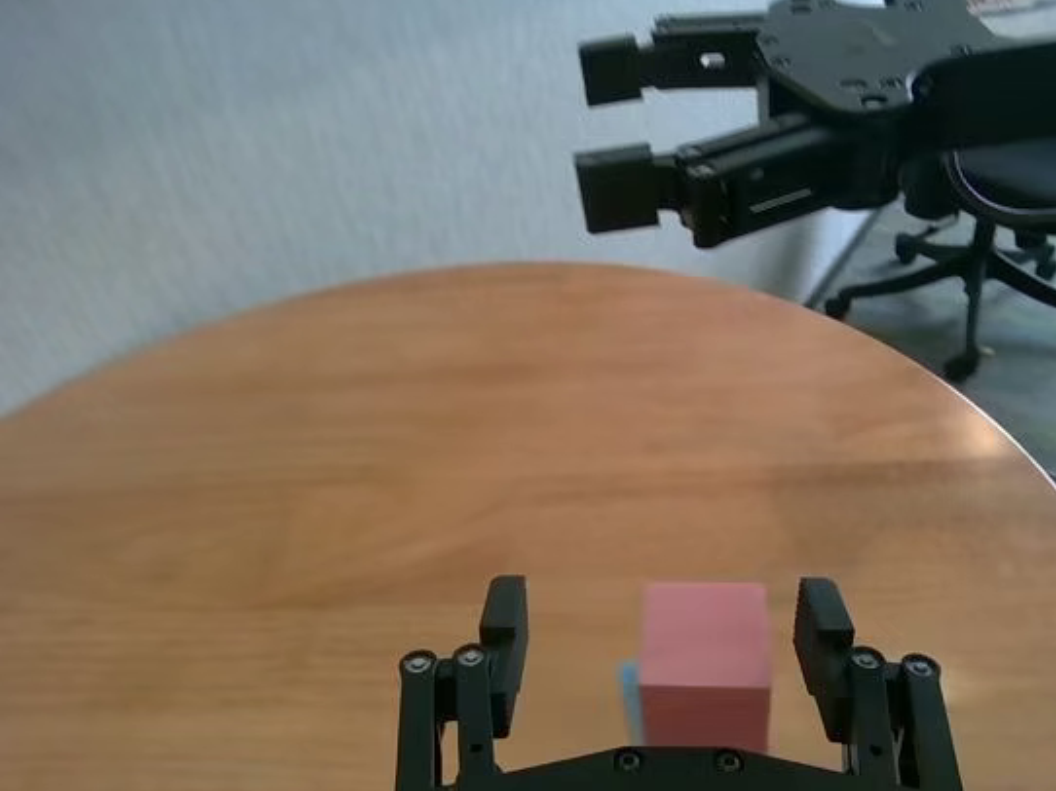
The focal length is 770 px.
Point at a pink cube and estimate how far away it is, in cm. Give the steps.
Pixel: (706, 657)
Edges: (638, 667), (770, 667)
Size in the image = 770 - 638 = 132 px
Physical size ≈ 3.0 cm
Distance from the camera = focal length * physical size / size in the image = 770 * 3.0 / 132 = 17.5 cm
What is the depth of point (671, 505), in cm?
34.2
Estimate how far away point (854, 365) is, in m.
0.417
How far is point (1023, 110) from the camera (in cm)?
18.8
